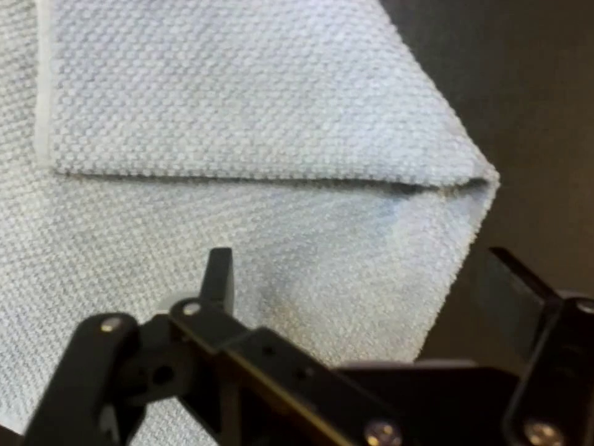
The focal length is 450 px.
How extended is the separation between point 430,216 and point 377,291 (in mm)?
43

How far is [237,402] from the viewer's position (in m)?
0.10

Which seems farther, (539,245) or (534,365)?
(539,245)

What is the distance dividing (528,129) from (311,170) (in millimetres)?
103

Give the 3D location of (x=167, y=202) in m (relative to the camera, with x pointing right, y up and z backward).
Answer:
(-0.064, 0.010, -0.221)

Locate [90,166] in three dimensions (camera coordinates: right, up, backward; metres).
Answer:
(-0.097, 0.026, -0.208)

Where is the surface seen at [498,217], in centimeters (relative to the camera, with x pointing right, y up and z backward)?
(9.5, 0.3, -22.0)

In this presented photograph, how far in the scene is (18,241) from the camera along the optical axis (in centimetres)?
22.7

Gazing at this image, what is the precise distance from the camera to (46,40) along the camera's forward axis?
0.21 m

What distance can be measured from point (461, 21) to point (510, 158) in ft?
0.22

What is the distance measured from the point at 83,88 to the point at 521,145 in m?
0.21

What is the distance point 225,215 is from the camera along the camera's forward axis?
8.65 inches

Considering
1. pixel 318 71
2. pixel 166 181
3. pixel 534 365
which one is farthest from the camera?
pixel 166 181

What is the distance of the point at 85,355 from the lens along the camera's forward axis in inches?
3.72

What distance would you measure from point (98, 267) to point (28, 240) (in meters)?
0.04

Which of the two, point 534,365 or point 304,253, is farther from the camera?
point 304,253

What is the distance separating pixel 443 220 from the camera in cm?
21.2

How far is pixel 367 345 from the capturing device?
0.734ft

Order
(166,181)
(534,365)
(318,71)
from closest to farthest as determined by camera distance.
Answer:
1. (534,365)
2. (318,71)
3. (166,181)

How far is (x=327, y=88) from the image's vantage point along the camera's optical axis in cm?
20.0

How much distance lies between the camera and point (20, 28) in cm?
21.5

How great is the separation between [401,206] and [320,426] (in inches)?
6.13
